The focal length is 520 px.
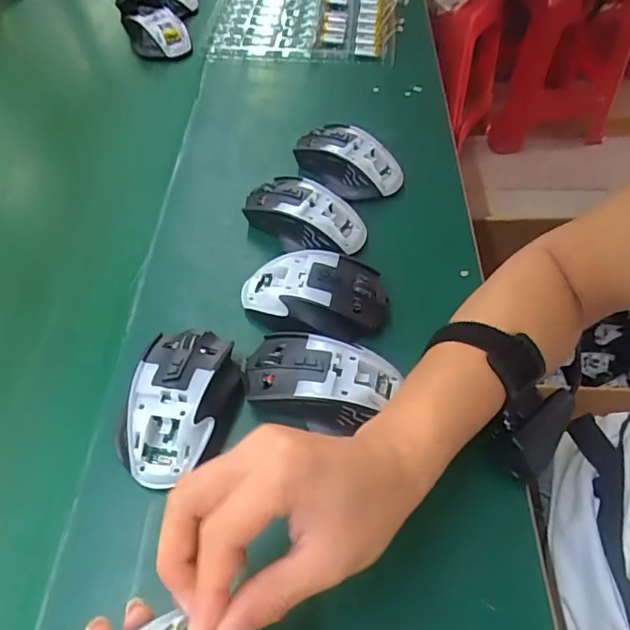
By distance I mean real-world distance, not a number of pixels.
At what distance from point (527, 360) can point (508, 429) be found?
0.158 ft

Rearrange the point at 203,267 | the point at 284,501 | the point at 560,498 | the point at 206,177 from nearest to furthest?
the point at 284,501 → the point at 560,498 → the point at 203,267 → the point at 206,177

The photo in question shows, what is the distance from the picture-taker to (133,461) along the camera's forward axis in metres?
0.35

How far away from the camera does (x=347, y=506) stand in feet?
0.78

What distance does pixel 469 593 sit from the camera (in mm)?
311

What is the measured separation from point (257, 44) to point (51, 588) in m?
0.67

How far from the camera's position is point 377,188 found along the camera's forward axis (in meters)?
0.51

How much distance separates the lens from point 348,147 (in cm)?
51.1

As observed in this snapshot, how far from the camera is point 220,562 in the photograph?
8.55 inches

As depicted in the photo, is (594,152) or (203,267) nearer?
(203,267)

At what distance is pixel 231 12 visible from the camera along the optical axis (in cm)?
76.5

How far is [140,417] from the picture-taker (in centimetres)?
34.6

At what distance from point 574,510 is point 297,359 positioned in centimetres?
25.1

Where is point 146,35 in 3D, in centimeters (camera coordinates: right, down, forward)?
(-22.6, -37.5, 70.1)

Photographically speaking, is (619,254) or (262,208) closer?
(619,254)

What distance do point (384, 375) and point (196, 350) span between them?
0.14 m

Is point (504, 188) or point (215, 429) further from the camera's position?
point (504, 188)

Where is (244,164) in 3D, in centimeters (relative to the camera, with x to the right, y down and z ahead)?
(-7.8, -16.6, 57.7)

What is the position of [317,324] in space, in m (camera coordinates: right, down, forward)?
(0.002, 0.007, 0.402)

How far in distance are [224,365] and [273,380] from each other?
0.135 feet

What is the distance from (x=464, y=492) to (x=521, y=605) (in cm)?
6.8

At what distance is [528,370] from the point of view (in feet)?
1.08

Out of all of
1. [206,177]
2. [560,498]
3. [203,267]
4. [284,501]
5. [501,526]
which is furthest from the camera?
[206,177]
